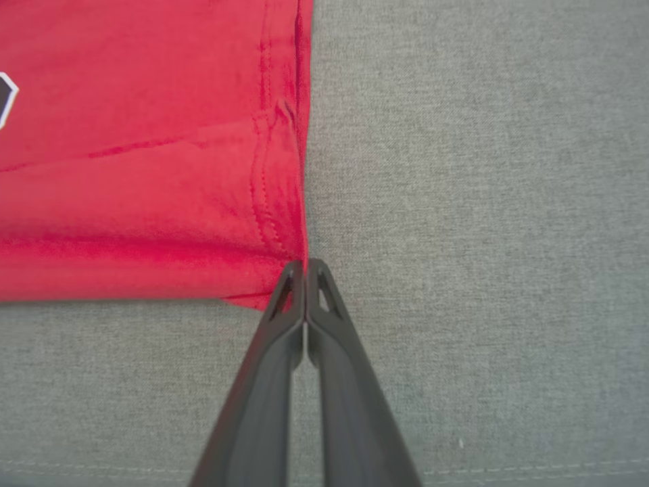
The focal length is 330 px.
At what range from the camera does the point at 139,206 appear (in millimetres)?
123

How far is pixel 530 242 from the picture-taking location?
5.72 inches

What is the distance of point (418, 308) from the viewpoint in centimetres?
14.1

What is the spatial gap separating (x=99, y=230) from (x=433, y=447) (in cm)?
15.8

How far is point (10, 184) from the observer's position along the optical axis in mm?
126

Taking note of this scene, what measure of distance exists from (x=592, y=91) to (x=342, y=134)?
11.7 cm

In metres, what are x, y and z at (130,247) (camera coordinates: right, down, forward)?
(-0.078, 0.002, 0.128)

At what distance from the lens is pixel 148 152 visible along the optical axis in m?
0.132

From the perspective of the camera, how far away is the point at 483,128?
0.505 feet

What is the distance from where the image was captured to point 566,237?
0.479ft

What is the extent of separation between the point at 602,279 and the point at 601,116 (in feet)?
0.243

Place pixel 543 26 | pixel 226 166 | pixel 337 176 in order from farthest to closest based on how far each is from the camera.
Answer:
pixel 543 26
pixel 337 176
pixel 226 166

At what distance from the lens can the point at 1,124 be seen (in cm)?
14.0

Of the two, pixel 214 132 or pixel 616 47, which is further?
pixel 616 47

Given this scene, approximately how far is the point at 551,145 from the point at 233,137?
0.452 feet

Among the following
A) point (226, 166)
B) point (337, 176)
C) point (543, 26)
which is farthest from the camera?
point (543, 26)

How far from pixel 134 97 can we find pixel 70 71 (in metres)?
0.038

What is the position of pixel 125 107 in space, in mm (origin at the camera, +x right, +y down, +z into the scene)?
(-91, -63, 144)

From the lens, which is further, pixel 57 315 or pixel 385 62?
pixel 385 62

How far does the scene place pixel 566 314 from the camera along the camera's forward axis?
14.2 centimetres

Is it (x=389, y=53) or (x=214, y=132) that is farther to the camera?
(x=389, y=53)

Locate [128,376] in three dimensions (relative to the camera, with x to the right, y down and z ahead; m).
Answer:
(-0.084, 0.058, 0.136)

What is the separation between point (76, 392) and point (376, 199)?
0.513 feet
